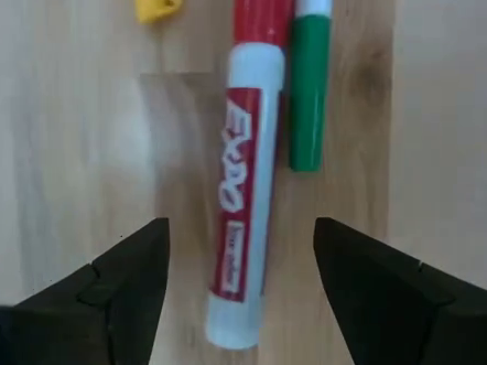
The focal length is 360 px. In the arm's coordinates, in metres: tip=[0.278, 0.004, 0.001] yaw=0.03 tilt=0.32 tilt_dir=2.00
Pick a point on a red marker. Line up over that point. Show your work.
Red marker: pixel (246, 182)
Spot straight below the gripper: (245, 236)
Offset right in the picture ≈ 0.001 m
Offset up in the picture ≈ 0.017 m
Picture right, in the arm's axes = (cos(yaw), sin(yaw)) = (cos(0.03), sin(0.03)) = (1.000, 0.030)
Picture up, in the arm's axes = (-sin(yaw), cos(yaw)) = (-0.030, 1.000)
Move = offset right × picture right + offset up × picture up = 0.001 × (1.000, 0.030) + 0.017 × (-0.030, 1.000) = (0.000, 0.017) m
New position = tip + move = (0.278, 0.004) + (0.000, 0.017) = (0.278, 0.021) m
Length of the move = √(0.000² + 0.017²) = 0.017 m
Lined up before the move (within 0.02 m)? 0.017 < 0.02, so yes
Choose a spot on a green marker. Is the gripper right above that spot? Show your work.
Green marker: pixel (309, 77)
Spot straight below the gripper: (245, 236)
Offset right in the picture ≈ 0.019 m
Offset up in the picture ≈ 0.048 m
Picture right, in the arm's axes = (cos(yaw), sin(yaw)) = (cos(0.03), sin(0.03)) = (1.000, 0.030)
Picture up, in the arm's axes = (-sin(yaw), cos(yaw)) = (-0.030, 1.000)
Move = offset right × picture right + offset up × picture up = 0.019 × (1.000, 0.030) + 0.048 × (-0.030, 1.000) = (0.018, 0.049) m
New position = tip + move = (0.278, 0.004) + (0.018, 0.049) = (0.296, 0.053) m
Length of the move = √(0.018² + 0.049²) = 0.052 m
Lined up (within 0.02 m)? 0.052 ≥ 0.02, so no
